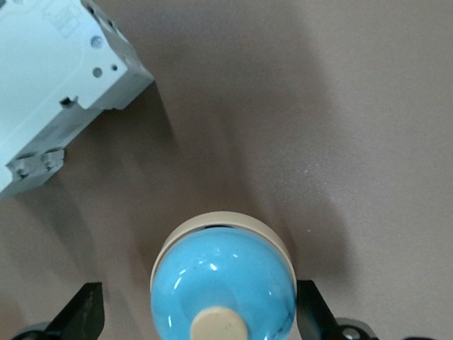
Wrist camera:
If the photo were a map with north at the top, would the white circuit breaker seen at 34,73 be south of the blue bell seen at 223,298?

No.

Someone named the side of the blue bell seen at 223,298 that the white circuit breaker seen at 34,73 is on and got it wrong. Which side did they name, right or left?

Right.

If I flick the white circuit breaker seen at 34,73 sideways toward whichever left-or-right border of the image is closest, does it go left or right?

Left.

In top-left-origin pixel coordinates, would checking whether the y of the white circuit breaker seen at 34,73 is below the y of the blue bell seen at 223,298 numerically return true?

Yes.

